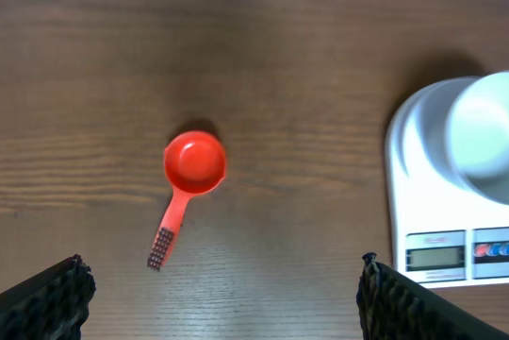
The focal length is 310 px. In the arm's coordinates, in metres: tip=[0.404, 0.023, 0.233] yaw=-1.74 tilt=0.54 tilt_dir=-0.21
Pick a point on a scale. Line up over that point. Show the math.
Scale: pixel (458, 230)
Where the gripper would land: (220, 218)
Error right in the image: about 0.252 m
Error up in the image: about -0.011 m
Image right, in the arm's axes = (cos(yaw), sin(yaw)) = (cos(-1.74), sin(-1.74)) = (-0.168, -0.986)
Image up, in the arm's axes = (-sin(yaw), cos(yaw)) = (0.986, -0.168)
Move = error right * image right + error up * image up = 0.252 * (-0.168, -0.986) + (-0.011) * (0.986, -0.168) = (-0.053, -0.247) m
Target = tip + move = (0.404, 0.023) + (-0.053, -0.247) = (0.351, -0.224) m
Length of the move = sqrt((-0.053)^2 + (-0.247)^2) = 0.253 m
Lined up before the move (within 0.02 m)? 0.253 >= 0.02, so no
